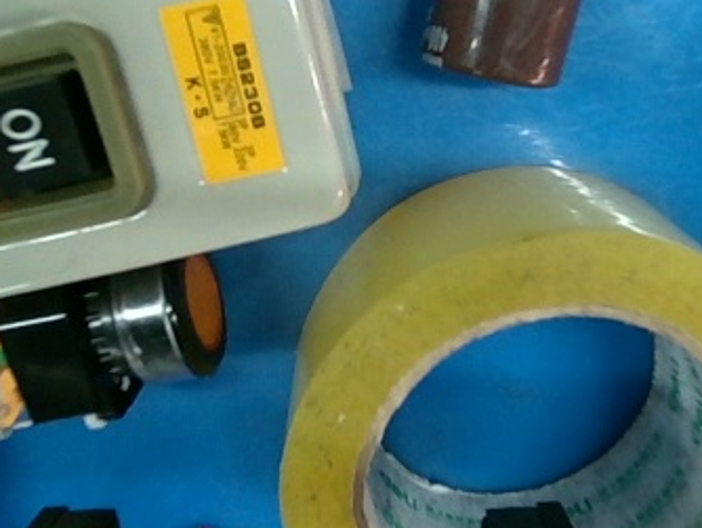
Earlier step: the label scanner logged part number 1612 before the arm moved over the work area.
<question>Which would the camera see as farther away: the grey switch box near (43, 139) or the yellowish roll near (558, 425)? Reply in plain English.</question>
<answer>That's the yellowish roll.</answer>
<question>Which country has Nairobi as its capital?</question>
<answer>Kenya</answer>
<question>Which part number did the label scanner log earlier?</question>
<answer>The scanner logged part number 1612.</answer>
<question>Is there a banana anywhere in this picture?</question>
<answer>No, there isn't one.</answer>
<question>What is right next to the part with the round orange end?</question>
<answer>The grey box with the black switch.</answer>
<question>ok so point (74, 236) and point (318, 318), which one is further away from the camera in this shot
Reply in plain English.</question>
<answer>It's point (318, 318).</answer>
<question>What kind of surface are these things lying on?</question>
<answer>They are lying on a smooth, shiny blue surface.</answer>
